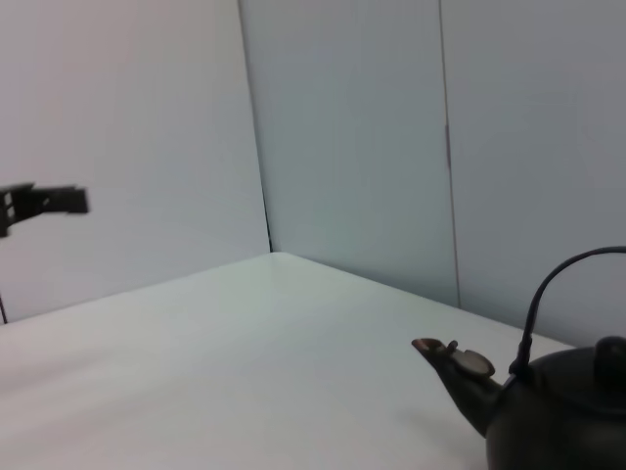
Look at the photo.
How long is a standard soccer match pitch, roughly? About 100 to 110 meters
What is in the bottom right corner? It is a black teapot with a spout and a thin handle.
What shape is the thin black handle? A curved arch
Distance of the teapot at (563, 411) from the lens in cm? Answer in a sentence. The teapot at (563, 411) sits about 29.3 centimeters away.
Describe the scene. A black teapot sits at the lower right on a plain white surface, partly cut off by the edge of the photo. Pale panels stand behind the surface, and a dark, blurry object pokes in from the left. The rest of the surface is empty.
